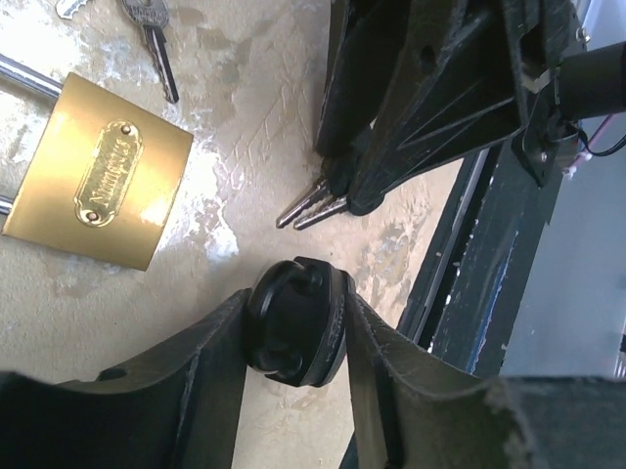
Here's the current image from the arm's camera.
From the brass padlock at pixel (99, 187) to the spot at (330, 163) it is 11.7 centimeters.
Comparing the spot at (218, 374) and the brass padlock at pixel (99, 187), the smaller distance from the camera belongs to the spot at (218, 374).
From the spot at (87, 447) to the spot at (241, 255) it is 13.6 centimeters.
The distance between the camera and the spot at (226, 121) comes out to 17.3 centimeters.
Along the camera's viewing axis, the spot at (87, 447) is 4.6 centimeters out.
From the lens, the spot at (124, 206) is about 13.3 centimeters away.
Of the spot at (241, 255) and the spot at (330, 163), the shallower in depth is the spot at (241, 255).
